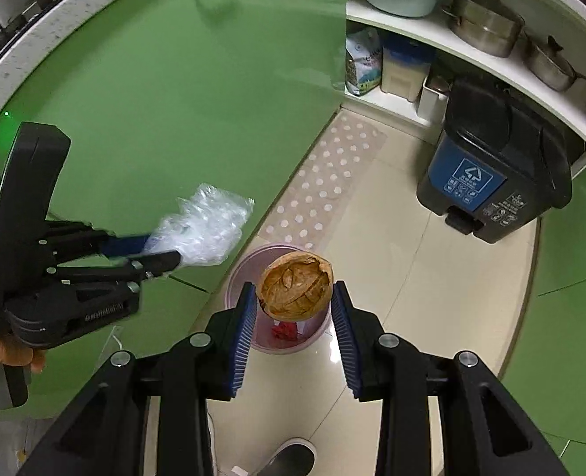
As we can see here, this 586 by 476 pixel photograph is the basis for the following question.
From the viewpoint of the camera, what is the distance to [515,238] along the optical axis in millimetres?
734

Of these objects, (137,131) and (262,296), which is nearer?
(262,296)

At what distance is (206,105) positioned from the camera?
1.206 feet

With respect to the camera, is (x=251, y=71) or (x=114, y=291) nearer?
(x=114, y=291)

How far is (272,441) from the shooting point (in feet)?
2.041

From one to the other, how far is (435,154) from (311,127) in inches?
15.34

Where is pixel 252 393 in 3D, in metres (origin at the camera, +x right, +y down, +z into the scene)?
(-0.115, 0.448, 0.680)

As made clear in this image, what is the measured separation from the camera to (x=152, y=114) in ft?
0.946

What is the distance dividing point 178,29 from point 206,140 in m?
0.202

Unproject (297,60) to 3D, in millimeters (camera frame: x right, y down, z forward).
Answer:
(11, -402, 520)

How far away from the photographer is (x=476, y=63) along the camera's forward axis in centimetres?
50.1

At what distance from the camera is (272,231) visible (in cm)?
84.2

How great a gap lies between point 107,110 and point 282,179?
0.601 metres

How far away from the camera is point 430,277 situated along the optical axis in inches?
29.21

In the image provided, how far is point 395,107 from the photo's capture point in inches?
33.88

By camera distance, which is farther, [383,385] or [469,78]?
[469,78]

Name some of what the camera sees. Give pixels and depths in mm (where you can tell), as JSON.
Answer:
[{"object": "pink bin", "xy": [239, 277]}, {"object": "brown shell", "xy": [296, 285], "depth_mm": 122}, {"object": "wrap", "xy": [200, 225]}, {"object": "dotted mat", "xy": [327, 176], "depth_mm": 889}]

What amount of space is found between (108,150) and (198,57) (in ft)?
0.580
